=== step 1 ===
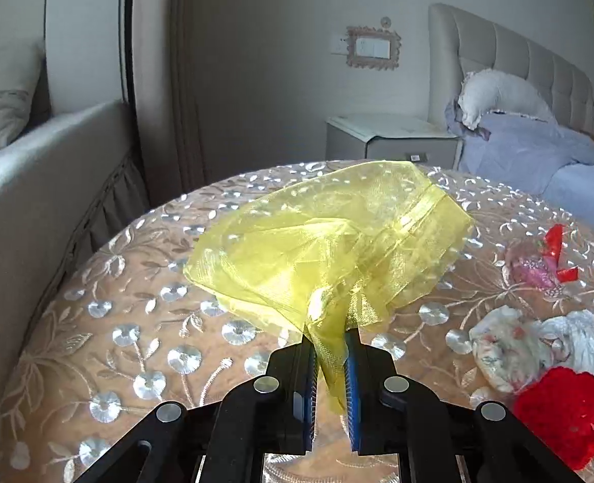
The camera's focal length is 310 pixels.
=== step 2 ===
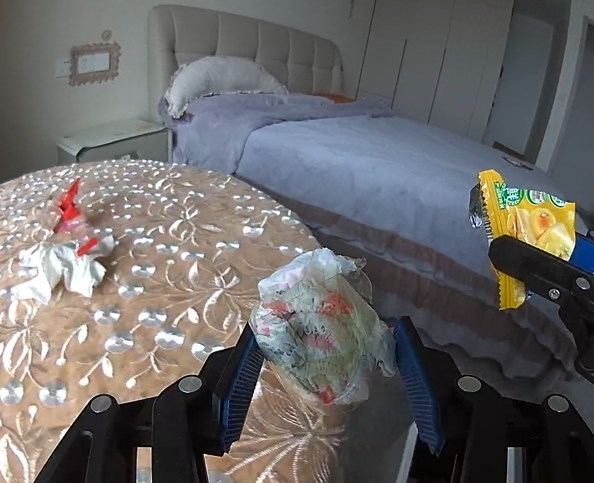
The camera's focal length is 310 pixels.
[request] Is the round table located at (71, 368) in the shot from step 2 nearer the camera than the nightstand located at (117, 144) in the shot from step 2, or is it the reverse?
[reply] The round table is closest.
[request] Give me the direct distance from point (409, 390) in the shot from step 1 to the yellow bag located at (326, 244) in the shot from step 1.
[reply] They're about 55mm apart.
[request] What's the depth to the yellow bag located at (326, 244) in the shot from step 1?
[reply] About 106mm.
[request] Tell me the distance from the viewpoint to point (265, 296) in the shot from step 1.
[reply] The depth is 103mm.
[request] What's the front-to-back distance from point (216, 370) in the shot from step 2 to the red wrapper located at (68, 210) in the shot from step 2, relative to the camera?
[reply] My estimate is 211mm.
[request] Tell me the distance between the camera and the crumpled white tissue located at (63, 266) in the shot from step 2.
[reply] The camera is 241mm from the crumpled white tissue located at (63, 266) in the shot from step 2.
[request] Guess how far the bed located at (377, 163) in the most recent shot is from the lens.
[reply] I'd say 919mm.
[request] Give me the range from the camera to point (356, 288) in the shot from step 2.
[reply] It's about 114mm away.
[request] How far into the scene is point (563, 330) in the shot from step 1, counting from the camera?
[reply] Close to 170mm.
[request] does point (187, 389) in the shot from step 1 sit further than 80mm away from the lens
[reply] Yes.
